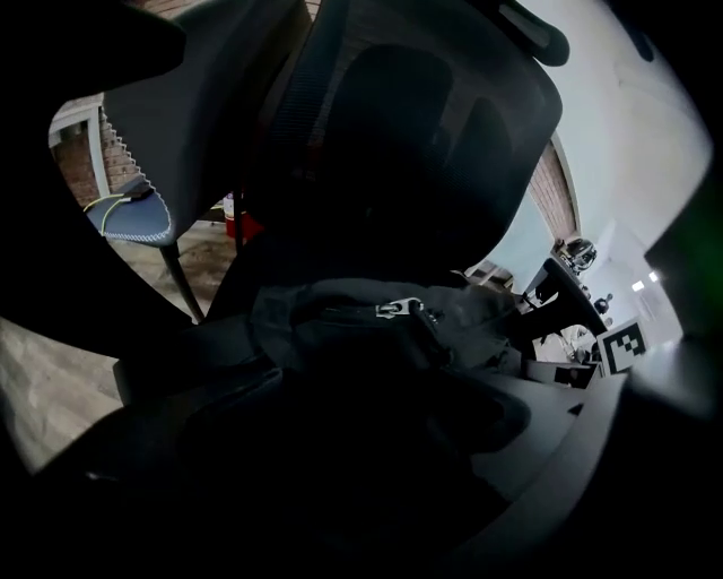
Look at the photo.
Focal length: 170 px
What depth would a depth sensor at the camera report for point (503,244)? Use inches. Just the number.
19.4
What is the depth value of point (486,167)? Use inches. Just the number.
8.1
What is the depth value of point (232,202)? Use inches. Just the number.
25.9
Based on this photo, what's the distance between point (503,244) and point (514,303)? Use inches. Just the number.
15.4
Please tell me the depth of point (476,182) as seen from the camera. Use inches. Just the number.
8.7
Less than 4.6 in between the lens and point (472,320)? (Y/N)
N
How far does the camera sit from point (514,303)? Use inches. Just the number.
9.5
